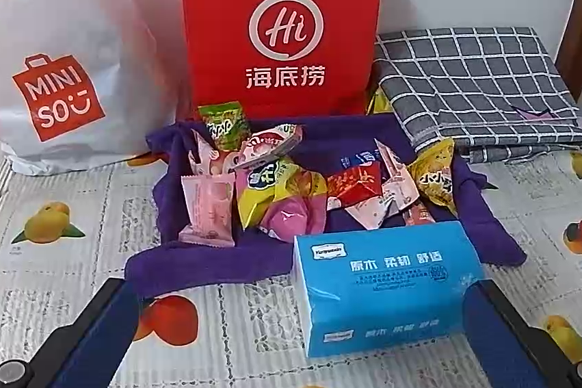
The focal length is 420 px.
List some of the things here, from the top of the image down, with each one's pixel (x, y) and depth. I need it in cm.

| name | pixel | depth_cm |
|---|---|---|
| yellow snack bag | [378, 102] | 56.6 |
| green snack bag | [227, 124] | 46.9 |
| pink snack package | [263, 146] | 40.5 |
| pink snack package | [212, 161] | 41.8 |
| yellow snack bag | [431, 172] | 43.2 |
| yellow snack bag | [291, 179] | 40.1 |
| red snack package | [356, 184] | 43.5 |
| yellow snack bag | [254, 187] | 39.6 |
| pink snack package | [208, 198] | 39.9 |
| red snack package | [417, 213] | 42.9 |
| pink snack package | [288, 217] | 39.4 |
| purple cloth | [174, 265] | 35.0 |
| blue tissue box | [356, 291] | 30.5 |

